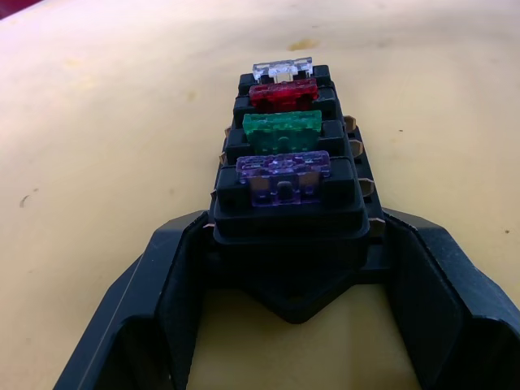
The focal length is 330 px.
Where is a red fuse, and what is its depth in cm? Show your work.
Location: (293, 95)
Endpoints: (251, 101), (317, 93)
Apparent span = sqrt((317 - 251)^2 + (101 - 93)^2) = 66 px
Physical span ≈ 2.4 cm
Distance from the camera = focal length * physical span / apparent span = 330 * 2.4 / 66 = 12.0 cm
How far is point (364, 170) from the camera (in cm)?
10.5
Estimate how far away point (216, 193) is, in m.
0.08
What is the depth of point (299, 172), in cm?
7.7
